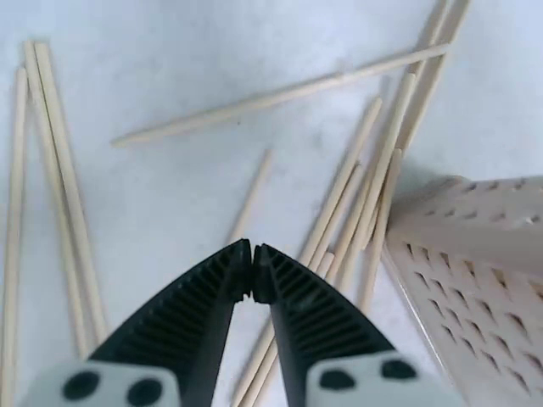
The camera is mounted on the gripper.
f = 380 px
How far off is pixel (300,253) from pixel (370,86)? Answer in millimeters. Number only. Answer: 108
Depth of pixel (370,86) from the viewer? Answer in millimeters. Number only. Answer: 231
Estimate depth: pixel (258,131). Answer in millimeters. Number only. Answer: 220
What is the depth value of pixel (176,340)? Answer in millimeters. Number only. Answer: 89
